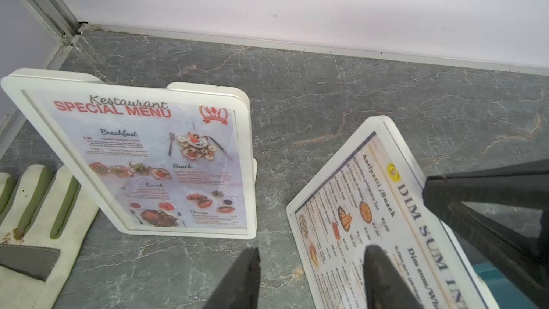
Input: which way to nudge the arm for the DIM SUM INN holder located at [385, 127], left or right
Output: Right for the DIM SUM INN holder located at [385, 127].
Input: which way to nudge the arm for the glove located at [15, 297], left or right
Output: Left for the glove located at [15, 297].
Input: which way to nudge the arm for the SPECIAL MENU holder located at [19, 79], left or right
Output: Left for the SPECIAL MENU holder located at [19, 79].
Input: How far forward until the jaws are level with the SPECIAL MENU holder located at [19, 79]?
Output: Roughly 10 cm.
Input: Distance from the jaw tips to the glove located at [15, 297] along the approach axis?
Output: 10 cm along the approach axis.
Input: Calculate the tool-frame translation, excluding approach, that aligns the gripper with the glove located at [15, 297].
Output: The in-plane displacement from the gripper axis to the glove located at [15, 297] amounts to 32 cm to the left and 19 cm down.
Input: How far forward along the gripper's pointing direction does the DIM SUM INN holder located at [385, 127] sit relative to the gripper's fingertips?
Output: Something like 9 cm.
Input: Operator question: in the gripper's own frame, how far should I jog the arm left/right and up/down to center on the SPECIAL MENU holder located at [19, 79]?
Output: In gripper coordinates, pointing the fingers straight at the SPECIAL MENU holder located at [19, 79] calls for a shift of 20 cm to the left and 4 cm up.
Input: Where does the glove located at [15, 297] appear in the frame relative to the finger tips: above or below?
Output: In the frame, the glove located at [15, 297] is below the finger tips.
